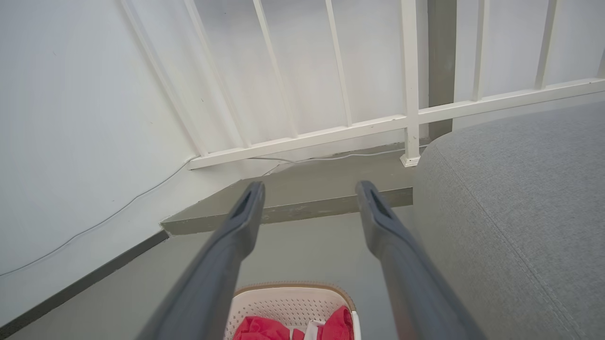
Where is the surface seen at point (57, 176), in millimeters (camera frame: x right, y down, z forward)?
(-783, 21, 705)

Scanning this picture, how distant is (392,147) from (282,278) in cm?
66.9

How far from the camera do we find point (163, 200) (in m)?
0.919

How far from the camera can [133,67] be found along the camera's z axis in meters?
0.749

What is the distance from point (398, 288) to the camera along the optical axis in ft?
0.217

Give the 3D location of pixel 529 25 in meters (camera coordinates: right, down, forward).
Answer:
(0.661, -0.422, 0.636)

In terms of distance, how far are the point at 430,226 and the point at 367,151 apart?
0.608m

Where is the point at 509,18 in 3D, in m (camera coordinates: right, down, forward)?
(0.600, -0.439, 0.639)

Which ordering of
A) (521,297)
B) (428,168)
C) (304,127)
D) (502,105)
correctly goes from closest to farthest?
(521,297)
(428,168)
(502,105)
(304,127)

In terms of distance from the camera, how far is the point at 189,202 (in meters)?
0.983

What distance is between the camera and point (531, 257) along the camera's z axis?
0.217 m

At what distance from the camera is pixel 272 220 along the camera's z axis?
2.803 feet

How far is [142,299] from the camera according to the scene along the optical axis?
0.716m

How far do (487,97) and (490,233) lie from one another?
645 mm

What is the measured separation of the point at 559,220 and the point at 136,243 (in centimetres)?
117.0

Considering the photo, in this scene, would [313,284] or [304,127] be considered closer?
[313,284]

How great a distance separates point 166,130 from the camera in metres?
0.857

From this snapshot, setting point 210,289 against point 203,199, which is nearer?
point 210,289

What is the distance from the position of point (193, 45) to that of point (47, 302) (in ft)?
3.499

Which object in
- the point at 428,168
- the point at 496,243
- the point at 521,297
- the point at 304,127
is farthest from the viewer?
the point at 304,127

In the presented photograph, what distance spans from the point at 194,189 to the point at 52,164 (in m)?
0.445

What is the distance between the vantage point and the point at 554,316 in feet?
0.587

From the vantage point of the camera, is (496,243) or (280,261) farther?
(280,261)
